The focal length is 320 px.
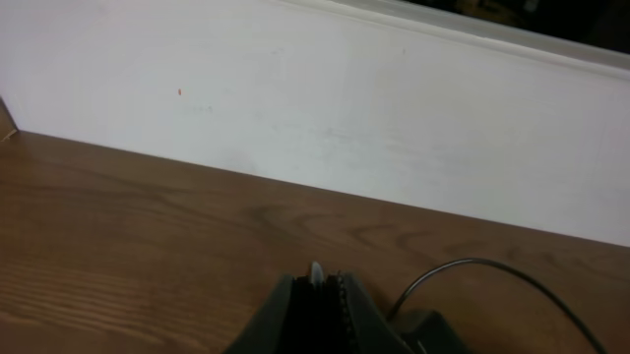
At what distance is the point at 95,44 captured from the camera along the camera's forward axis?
0.529m

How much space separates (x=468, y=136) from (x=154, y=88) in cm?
57.9

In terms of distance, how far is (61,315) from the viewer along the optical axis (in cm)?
42.7

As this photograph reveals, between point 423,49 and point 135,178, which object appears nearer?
point 423,49

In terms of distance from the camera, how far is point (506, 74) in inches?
20.10

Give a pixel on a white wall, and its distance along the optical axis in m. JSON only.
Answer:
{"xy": [296, 118], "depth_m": 0.591}

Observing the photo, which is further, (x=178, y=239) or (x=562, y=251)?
(x=562, y=251)

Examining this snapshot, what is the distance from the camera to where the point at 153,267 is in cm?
49.9

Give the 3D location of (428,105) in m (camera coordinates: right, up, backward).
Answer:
(0.193, 0.125, -0.556)

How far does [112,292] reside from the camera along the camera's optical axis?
1.510 feet

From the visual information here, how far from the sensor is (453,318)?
0.535 metres

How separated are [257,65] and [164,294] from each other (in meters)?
0.387

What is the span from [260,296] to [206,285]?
86mm

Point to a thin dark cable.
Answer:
(492, 265)

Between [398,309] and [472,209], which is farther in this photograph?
[472,209]

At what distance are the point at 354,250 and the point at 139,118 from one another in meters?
0.486

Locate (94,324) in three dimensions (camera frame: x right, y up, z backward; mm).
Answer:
(-300, -199, -426)

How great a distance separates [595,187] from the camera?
0.644 m

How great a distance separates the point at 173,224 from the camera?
56.4 cm
